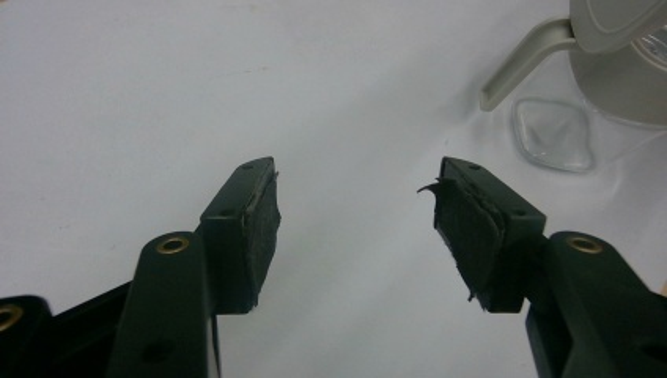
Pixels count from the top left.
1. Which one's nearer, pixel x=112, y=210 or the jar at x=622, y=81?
the jar at x=622, y=81
